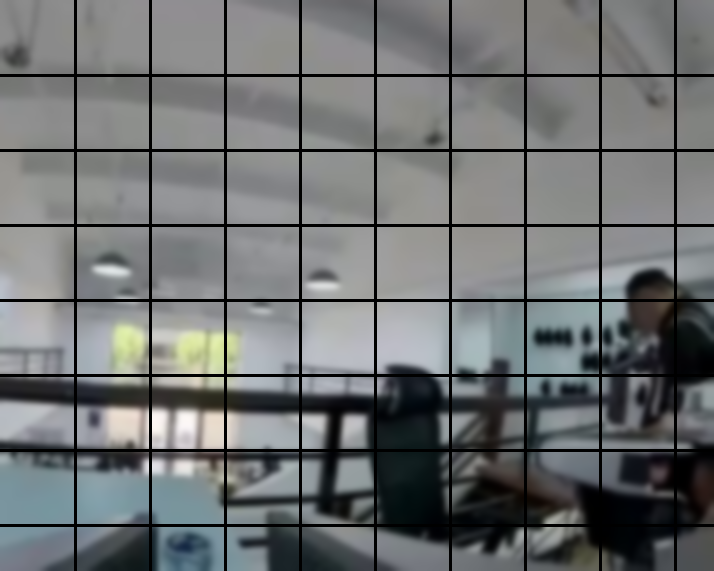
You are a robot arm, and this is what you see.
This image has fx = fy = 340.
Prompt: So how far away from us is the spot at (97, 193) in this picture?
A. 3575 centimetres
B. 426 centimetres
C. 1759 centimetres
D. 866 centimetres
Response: B

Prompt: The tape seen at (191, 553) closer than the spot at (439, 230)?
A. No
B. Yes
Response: B

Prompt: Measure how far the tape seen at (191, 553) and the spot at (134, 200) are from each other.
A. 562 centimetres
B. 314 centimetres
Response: A

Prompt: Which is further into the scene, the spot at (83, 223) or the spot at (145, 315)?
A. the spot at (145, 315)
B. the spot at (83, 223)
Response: A

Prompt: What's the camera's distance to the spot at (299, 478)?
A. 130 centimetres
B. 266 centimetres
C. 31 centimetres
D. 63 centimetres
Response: B

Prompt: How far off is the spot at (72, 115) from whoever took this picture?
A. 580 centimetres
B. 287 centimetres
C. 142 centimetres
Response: B

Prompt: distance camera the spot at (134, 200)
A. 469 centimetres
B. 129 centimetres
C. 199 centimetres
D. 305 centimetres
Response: A

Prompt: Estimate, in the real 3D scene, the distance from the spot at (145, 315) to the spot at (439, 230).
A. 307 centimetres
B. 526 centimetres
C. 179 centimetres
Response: B

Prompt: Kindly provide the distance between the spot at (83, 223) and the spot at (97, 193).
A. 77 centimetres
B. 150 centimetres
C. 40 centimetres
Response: A

